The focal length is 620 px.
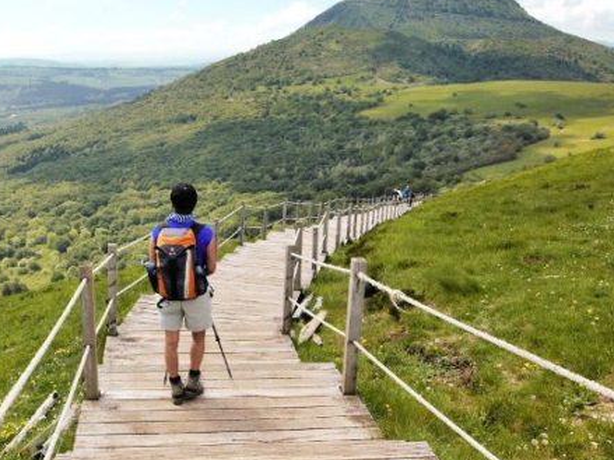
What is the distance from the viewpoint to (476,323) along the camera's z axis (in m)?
14.6

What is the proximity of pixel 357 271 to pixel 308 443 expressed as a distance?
7.31 ft

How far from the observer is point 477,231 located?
76.5ft

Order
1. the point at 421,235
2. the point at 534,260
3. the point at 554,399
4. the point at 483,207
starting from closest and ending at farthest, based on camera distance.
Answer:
1. the point at 554,399
2. the point at 534,260
3. the point at 421,235
4. the point at 483,207

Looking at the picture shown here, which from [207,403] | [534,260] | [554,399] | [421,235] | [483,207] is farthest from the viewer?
[483,207]

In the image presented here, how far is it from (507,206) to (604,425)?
19123 mm

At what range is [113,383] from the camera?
923cm

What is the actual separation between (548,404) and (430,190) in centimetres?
7272

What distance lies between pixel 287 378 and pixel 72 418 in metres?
3.32

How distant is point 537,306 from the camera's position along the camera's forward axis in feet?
48.1

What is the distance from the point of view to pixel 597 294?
594 inches

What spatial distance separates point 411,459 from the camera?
265 inches

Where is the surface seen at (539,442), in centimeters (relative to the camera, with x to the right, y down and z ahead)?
(304, 294, 923)

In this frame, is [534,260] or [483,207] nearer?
[534,260]

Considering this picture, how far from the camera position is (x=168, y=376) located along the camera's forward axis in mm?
8439

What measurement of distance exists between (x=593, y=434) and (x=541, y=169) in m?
32.5

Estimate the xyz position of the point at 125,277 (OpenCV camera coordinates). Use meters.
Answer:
(-7.19, 1.90, 23.27)

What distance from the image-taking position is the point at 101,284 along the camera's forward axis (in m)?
31.5

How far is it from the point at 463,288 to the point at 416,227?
8287mm

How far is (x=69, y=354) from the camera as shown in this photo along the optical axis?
12.8m

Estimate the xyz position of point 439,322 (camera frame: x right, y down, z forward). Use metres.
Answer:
(2.76, 2.09, 14.54)

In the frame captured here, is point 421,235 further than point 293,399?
Yes

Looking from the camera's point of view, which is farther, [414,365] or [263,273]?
[263,273]
